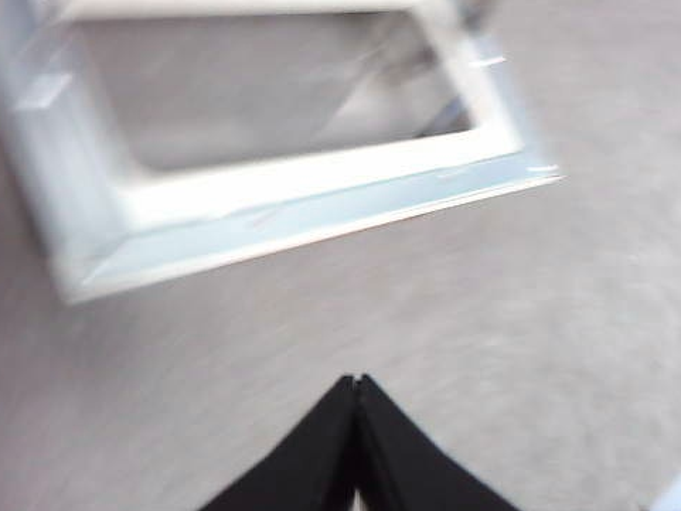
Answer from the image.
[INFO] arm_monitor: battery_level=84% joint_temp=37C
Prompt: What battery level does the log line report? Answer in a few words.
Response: 84%

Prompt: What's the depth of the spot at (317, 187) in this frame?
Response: 29.4 cm.

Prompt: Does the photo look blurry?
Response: Yes, the photo looks blurry.

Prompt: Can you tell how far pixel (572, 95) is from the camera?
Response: 50.2 cm.

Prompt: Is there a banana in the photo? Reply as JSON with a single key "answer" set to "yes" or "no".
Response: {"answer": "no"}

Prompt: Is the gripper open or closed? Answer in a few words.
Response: It looks closed.

